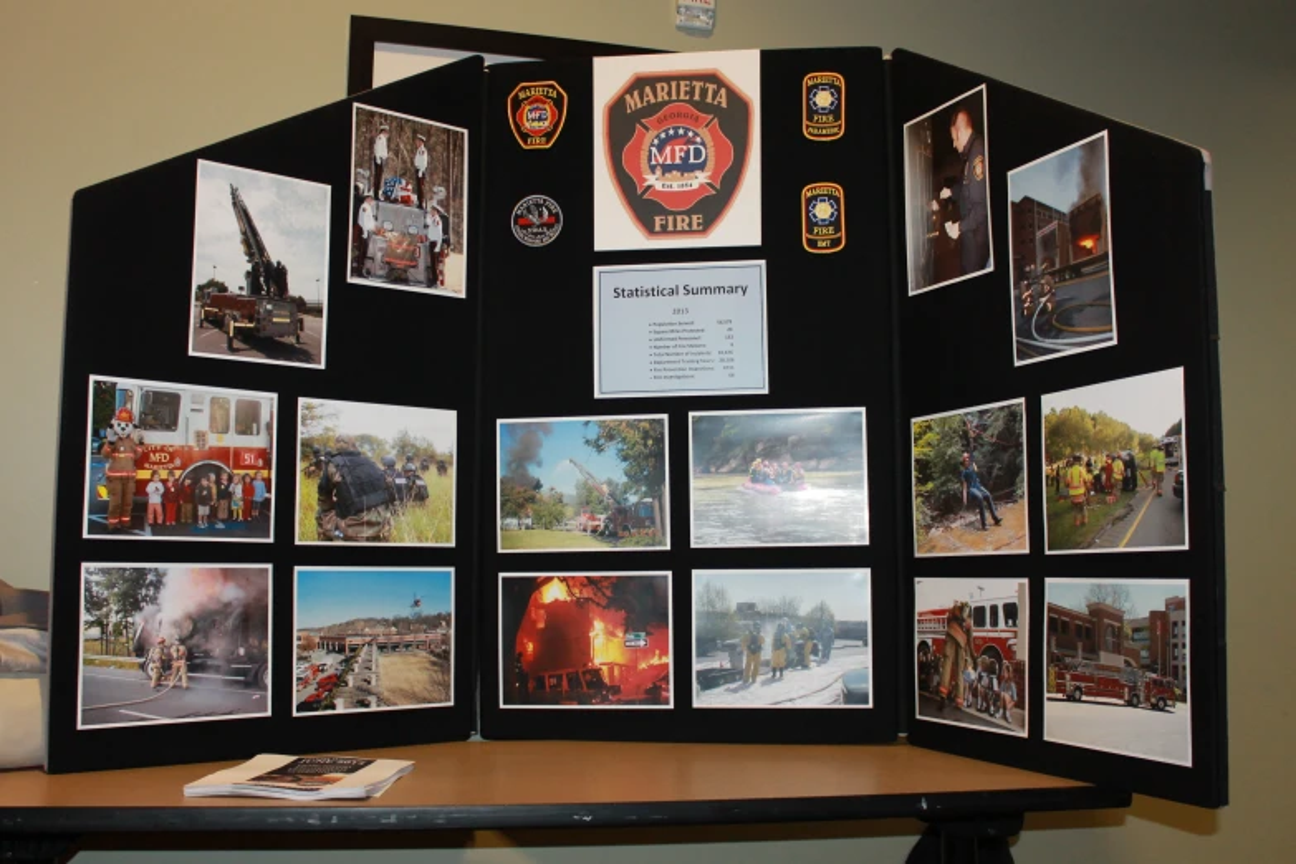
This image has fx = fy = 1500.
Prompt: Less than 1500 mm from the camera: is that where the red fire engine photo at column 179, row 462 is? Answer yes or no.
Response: No

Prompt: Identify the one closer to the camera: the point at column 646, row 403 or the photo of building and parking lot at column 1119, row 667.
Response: The photo of building and parking lot at column 1119, row 667

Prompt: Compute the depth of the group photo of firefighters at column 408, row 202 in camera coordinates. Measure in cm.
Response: Roughly 227.4 cm

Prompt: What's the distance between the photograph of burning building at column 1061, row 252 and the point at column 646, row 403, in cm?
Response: Roughly 64.4 cm

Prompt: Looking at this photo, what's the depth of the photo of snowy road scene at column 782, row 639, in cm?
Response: Roughly 222.6 cm

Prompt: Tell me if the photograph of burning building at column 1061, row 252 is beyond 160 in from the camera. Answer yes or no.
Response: No

